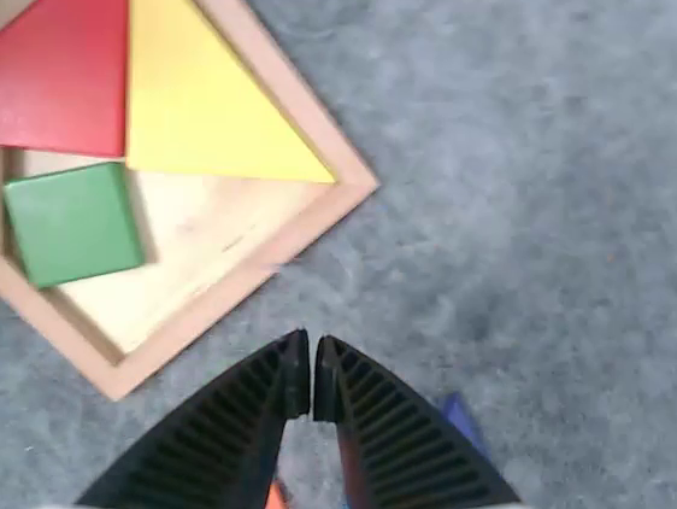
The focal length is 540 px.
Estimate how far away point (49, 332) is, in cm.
18.7
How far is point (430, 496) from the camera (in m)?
0.082
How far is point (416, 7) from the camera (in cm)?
19.2
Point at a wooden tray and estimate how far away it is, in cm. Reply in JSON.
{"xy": [221, 235], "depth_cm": 19.4}
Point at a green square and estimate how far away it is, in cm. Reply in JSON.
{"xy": [74, 223], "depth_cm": 17.9}
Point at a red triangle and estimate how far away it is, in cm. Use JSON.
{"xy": [43, 87], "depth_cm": 16.9}
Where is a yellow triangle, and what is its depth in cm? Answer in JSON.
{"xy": [201, 117], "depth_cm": 17.8}
